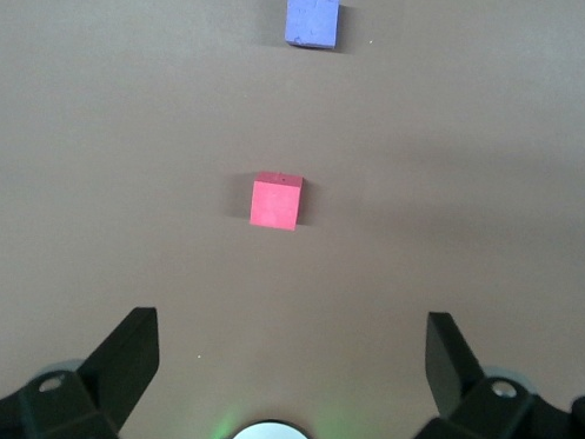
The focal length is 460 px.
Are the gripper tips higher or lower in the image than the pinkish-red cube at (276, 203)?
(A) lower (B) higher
(A)
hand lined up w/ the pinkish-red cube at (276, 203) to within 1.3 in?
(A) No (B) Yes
(A)
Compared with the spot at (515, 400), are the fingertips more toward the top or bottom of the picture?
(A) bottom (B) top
(B)
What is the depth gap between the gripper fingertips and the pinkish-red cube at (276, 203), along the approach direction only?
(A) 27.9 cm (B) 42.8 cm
(B)
